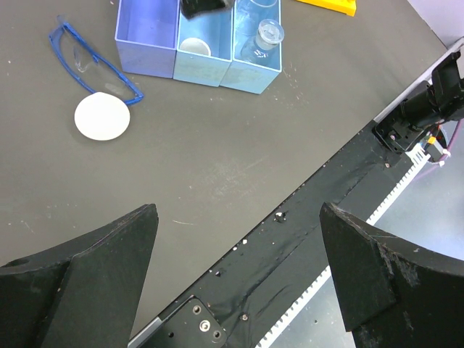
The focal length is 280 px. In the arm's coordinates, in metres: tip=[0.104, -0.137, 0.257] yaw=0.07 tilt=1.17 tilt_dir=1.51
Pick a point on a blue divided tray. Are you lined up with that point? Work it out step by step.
Blue divided tray: at (147, 58)
Spot straight below the gripper: (186, 238)
Error right in the image ~ -0.069 m
Error up in the image ~ 0.231 m
Image right, in the arm's axes = (cos(yaw), sin(yaw)) = (cos(0.07), sin(0.07)) = (0.998, 0.070)
Image up, in the arm's axes = (-sin(yaw), cos(yaw)) = (-0.070, 0.998)
Move = error right * image right + error up * image up = -0.069 * (0.998, 0.070) + 0.231 * (-0.070, 0.998) = (-0.085, 0.226) m
New position = tip + move = (0.104, -0.137) + (-0.085, 0.226) = (0.019, 0.089) m
Length of the move = sqrt((-0.085)**2 + 0.226**2) = 0.241 m
Lined up (within 0.02 m)? 0.241 >= 0.02, so no
